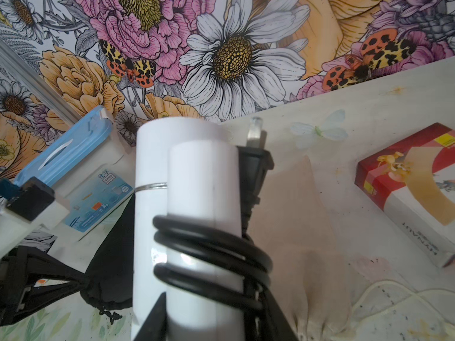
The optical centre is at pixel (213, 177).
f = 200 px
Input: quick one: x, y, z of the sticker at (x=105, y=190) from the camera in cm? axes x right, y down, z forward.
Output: [-27.8, 1.2, 52.1]
